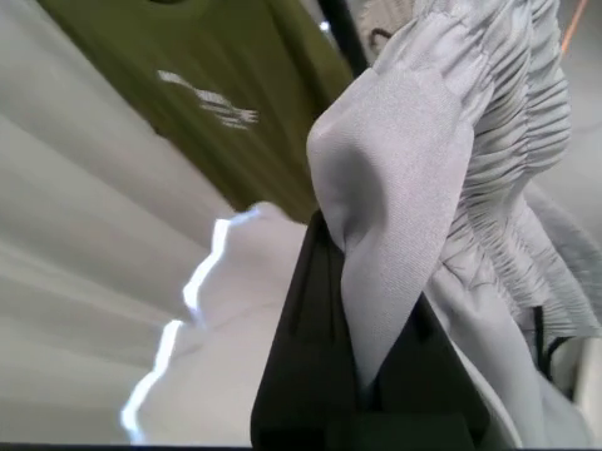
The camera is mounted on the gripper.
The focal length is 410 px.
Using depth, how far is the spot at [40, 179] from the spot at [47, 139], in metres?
Best guess: 0.094 metres.
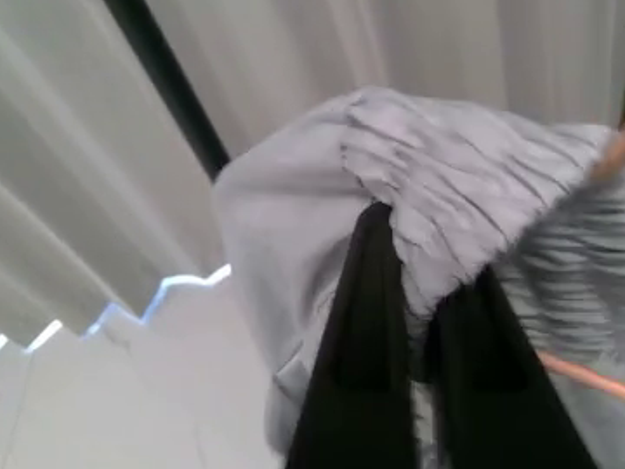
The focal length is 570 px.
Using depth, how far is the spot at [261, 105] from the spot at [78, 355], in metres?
Best guess: 0.864 metres.
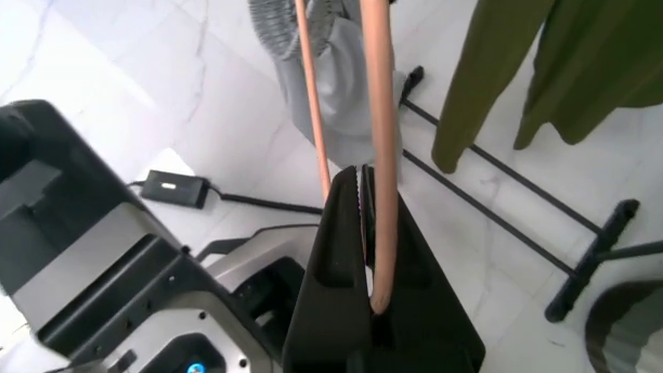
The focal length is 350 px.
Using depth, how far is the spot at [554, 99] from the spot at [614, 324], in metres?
Best guess: 0.571 metres.
